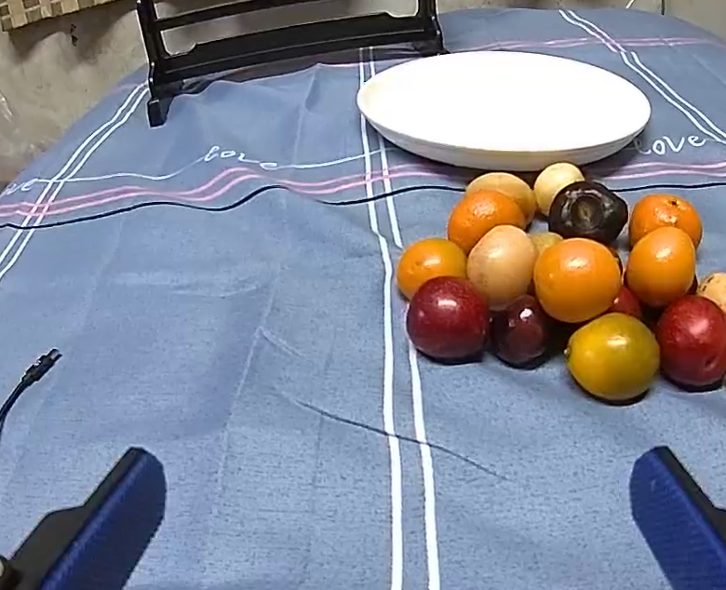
Which sits closer to the camera, point (601,571) or point (32,1), in this frame?
Point (601,571).

For this image, determine the depth of point (286,20). Spell it out.
One thousand two hundred thirty millimetres.

i need the depth for point (20,207)
Spell it out.
Four hundred fifty-two millimetres.

